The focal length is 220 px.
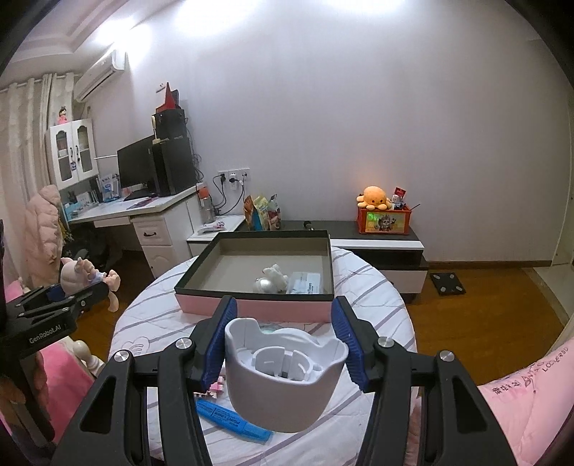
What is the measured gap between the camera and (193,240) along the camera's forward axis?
1.37 metres

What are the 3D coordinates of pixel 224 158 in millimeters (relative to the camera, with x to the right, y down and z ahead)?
(-415, -622, 1461)

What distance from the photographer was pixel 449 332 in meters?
0.96

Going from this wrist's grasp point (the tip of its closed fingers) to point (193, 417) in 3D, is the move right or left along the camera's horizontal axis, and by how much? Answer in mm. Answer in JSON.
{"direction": "left", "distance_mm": 26}

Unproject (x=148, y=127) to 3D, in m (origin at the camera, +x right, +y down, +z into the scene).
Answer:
(-1.138, -1.003, 1.427)

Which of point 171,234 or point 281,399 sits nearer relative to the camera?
point 281,399

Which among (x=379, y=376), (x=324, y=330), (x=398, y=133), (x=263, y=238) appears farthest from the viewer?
(x=398, y=133)

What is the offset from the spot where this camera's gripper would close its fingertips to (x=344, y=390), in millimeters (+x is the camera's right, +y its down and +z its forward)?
(77, 145, 98)

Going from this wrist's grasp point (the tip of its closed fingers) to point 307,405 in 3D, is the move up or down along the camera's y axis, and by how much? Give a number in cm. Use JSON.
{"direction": "down", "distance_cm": 3.0}

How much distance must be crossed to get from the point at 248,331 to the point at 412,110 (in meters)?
1.58

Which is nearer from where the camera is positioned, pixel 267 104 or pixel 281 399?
pixel 281 399

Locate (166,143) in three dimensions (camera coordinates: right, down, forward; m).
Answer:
(-0.737, -0.646, 1.153)

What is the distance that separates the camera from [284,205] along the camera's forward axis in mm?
1547

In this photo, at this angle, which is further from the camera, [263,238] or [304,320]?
[263,238]

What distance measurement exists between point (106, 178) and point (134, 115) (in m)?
0.80

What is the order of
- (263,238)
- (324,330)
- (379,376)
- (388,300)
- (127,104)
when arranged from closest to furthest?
(379,376), (324,330), (388,300), (263,238), (127,104)

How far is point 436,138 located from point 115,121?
2.74 meters

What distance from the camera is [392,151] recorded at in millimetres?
1221

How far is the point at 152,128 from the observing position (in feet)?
4.68

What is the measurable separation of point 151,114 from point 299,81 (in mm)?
1232

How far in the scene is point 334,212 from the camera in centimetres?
149.6

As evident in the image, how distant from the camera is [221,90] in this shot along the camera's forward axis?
122.1 cm

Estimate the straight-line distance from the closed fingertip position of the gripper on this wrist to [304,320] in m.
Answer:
0.23

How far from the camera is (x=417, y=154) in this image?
1183 millimetres

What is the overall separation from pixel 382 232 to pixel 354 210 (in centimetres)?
27.8

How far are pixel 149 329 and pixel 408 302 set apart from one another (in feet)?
4.67

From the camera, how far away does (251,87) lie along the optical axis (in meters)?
1.19
